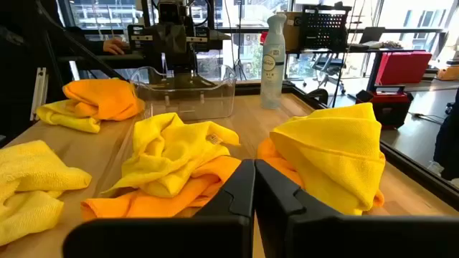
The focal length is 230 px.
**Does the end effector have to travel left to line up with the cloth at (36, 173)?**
yes

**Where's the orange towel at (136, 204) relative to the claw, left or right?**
left

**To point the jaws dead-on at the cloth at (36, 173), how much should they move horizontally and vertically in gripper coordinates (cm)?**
left by 27.6 / down by 10.7

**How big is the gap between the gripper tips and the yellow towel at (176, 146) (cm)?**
26.8

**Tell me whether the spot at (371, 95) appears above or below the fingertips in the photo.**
above

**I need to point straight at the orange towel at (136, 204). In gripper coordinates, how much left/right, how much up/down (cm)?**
left by 13.9 / down by 14.4

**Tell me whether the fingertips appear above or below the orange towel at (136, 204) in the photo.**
above

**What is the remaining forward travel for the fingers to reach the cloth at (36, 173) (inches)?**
6.8

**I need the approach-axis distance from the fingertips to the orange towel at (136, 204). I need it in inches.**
6.1

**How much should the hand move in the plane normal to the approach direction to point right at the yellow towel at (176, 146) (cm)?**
left by 10.0 / down by 9.5

